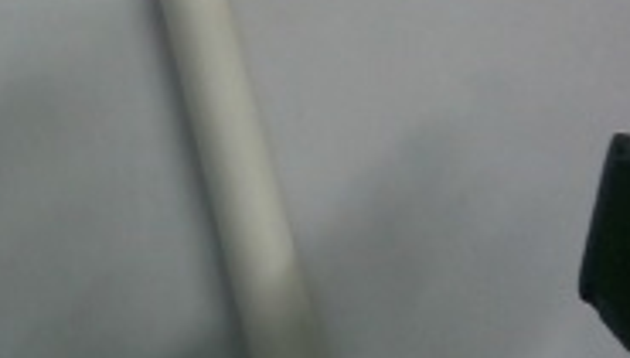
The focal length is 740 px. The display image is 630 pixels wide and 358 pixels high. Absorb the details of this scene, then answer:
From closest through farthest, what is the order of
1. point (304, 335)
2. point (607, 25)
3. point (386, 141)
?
1. point (304, 335)
2. point (386, 141)
3. point (607, 25)

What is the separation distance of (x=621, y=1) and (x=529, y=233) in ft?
0.208

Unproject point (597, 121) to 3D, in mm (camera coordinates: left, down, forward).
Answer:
(-60, -13, 172)

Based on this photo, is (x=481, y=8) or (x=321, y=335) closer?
(x=321, y=335)

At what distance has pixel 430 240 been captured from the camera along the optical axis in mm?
154

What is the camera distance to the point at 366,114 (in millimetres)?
158

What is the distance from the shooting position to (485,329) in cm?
15.2

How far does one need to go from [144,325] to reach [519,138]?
0.288ft

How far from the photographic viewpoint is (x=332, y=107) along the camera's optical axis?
0.513 ft

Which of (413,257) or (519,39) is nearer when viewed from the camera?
(413,257)

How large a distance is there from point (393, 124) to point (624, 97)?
0.054 meters

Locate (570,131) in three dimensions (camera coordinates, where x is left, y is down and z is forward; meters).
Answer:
(-0.054, -0.011, 0.169)

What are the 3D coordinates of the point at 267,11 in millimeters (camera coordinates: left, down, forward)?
(11, -36, 159)

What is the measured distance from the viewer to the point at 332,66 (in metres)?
0.159

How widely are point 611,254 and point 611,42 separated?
94 millimetres

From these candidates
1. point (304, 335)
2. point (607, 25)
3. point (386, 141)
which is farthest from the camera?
point (607, 25)

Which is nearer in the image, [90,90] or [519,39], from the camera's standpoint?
[90,90]

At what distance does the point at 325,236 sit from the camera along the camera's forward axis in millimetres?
148

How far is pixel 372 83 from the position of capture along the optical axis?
0.161m

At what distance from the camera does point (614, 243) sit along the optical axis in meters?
0.098

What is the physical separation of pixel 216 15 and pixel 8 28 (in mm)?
43

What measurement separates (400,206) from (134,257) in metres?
0.054

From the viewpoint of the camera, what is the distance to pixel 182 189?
0.470ft
